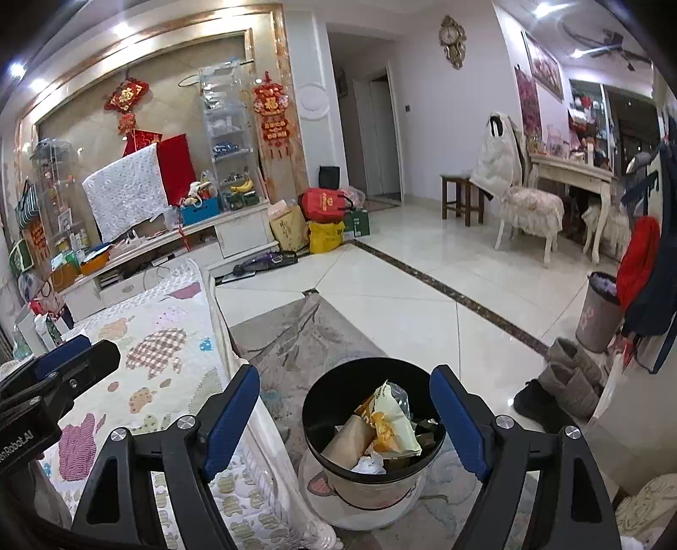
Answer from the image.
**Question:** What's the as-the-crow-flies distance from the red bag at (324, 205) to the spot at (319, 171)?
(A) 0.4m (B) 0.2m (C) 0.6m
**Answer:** (C) 0.6m

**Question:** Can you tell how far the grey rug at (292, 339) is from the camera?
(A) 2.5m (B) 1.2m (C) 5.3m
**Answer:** (B) 1.2m

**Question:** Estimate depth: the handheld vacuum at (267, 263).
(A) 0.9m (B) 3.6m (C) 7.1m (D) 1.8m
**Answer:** (D) 1.8m

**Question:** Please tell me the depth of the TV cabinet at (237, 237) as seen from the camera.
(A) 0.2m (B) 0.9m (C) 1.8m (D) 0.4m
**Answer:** (C) 1.8m

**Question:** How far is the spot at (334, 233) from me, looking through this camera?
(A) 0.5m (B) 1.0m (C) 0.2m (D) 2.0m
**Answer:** (D) 2.0m

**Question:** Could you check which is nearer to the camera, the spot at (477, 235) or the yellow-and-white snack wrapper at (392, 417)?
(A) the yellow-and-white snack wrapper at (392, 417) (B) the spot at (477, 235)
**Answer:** (A) the yellow-and-white snack wrapper at (392, 417)

